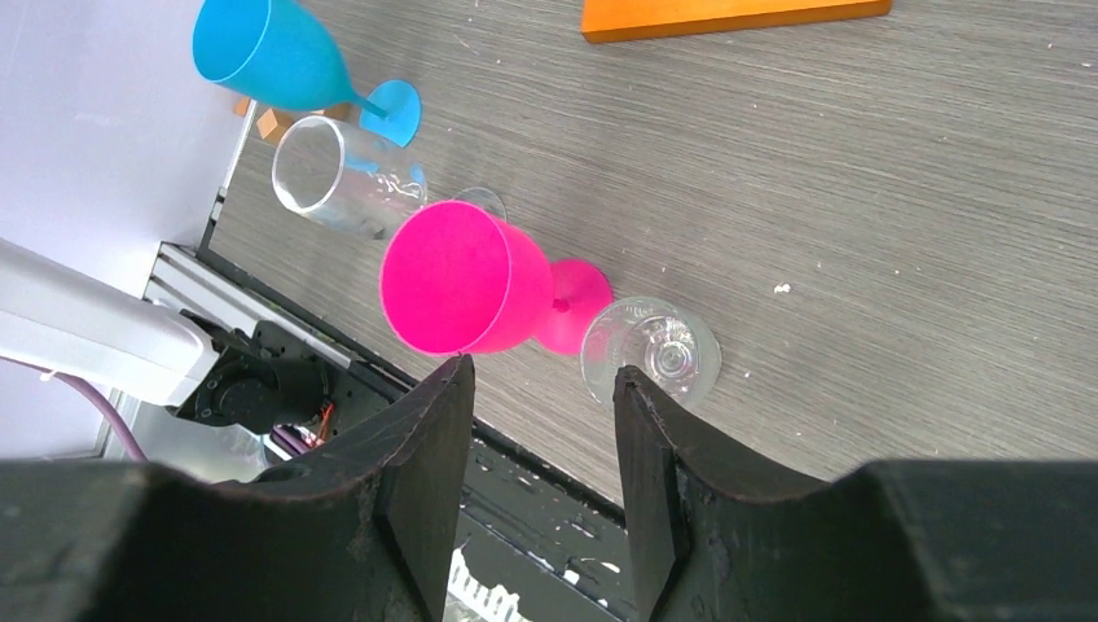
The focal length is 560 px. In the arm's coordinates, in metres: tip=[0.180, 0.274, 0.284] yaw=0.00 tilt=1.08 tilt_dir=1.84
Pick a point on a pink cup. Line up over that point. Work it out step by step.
Pink cup: at (474, 288)
Spot straight below the gripper: (721, 383)
Offset right in the picture ~ -0.131 m
Offset up in the picture ~ 0.059 m
Picture right, in the arm's axes = (cos(yaw), sin(yaw)) = (cos(0.00), sin(0.00)) = (1.000, 0.000)
Picture up, in the arm's axes = (-sin(yaw), cos(yaw)) = (0.000, 1.000)
Move = offset right * picture right + offset up * picture up = -0.131 * (1.000, 0.000) + 0.059 * (0.000, 1.000) = (-0.131, 0.059) m
New position = tip + move = (0.180, 0.274) + (-0.131, 0.059) = (0.049, 0.333) m
Length of the move = sqrt((-0.131)**2 + 0.059**2) = 0.144 m
Lined up to begin with (within 0.02 m)? 0.144 >= 0.02, so no
